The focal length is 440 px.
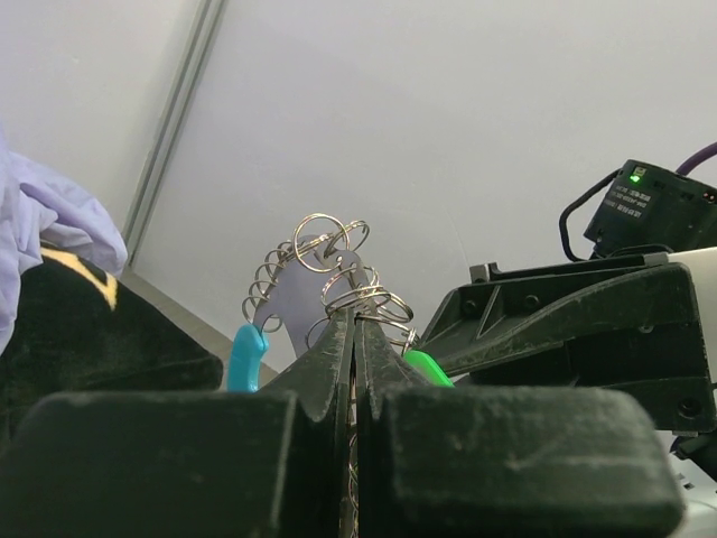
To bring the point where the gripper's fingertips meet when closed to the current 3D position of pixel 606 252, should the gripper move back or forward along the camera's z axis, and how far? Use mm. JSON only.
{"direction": "forward", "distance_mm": 108}

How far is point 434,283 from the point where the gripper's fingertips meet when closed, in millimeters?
580

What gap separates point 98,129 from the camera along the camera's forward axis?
2.251 ft

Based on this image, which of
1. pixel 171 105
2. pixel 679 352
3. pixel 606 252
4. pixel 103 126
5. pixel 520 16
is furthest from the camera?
pixel 171 105

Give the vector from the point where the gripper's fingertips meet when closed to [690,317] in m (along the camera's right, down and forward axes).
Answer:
(0.131, 0.001, 0.019)

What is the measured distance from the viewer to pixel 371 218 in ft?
2.40

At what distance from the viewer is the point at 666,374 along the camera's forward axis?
173 millimetres

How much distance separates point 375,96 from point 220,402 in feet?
2.38

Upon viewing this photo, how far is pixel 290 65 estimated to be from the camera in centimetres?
72.9

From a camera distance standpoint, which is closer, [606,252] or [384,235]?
[606,252]

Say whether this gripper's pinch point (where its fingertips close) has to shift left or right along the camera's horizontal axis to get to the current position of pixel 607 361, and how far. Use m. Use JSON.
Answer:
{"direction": "right", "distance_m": 0.106}

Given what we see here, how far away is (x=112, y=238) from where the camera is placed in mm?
524

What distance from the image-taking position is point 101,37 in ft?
2.02

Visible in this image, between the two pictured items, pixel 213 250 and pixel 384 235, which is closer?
pixel 384 235

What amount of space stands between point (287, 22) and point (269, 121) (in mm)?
160

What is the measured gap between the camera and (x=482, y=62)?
0.65 m

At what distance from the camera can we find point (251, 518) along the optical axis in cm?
3.0

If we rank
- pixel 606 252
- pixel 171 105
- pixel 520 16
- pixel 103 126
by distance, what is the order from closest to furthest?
pixel 606 252 < pixel 520 16 < pixel 103 126 < pixel 171 105

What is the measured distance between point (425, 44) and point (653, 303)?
610 mm

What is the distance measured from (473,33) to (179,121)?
52.6 cm

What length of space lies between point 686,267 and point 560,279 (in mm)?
47

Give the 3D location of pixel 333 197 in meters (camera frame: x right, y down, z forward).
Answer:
(-0.043, -0.123, 0.744)

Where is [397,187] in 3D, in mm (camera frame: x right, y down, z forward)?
(62, -134, 710)

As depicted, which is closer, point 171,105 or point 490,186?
point 490,186

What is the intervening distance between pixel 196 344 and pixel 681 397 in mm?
434

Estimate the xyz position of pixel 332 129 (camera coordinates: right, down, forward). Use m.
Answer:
(-0.044, -0.234, 0.726)

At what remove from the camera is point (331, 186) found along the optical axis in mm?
742
